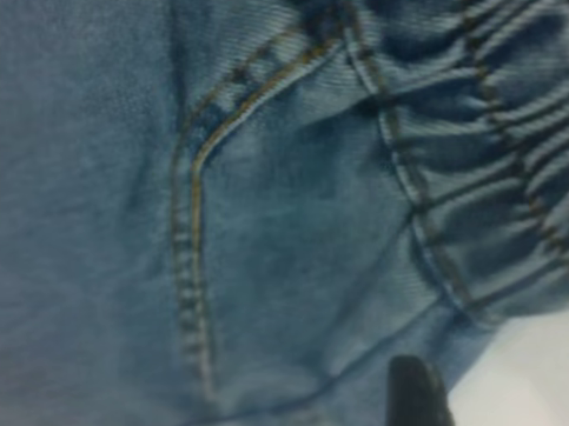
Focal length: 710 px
waistband (x, y) = [491, 161]
lens-to-spot at [441, 77] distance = 153 millimeters.
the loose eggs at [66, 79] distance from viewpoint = No loose eggs in this image.
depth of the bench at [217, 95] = No bench visible.
